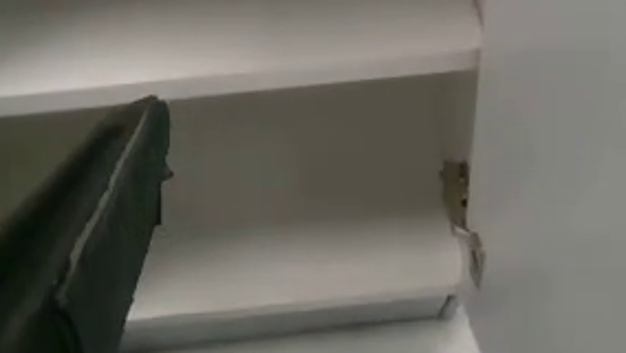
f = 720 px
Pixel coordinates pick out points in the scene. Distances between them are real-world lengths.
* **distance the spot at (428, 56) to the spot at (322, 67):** 0.06 meters
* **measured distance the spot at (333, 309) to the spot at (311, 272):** 0.08 meters
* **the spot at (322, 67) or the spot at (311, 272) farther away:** the spot at (311, 272)
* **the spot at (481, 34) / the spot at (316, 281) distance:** 0.30 meters
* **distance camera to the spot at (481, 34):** 0.42 meters
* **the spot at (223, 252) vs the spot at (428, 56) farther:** the spot at (223, 252)
